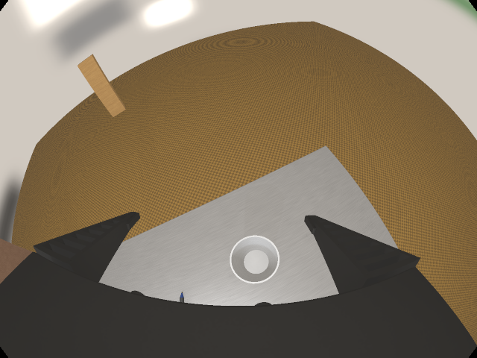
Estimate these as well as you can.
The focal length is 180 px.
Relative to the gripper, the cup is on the right.
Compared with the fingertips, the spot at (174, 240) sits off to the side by 15.3 cm to the left.
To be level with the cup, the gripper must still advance 21.9 cm.
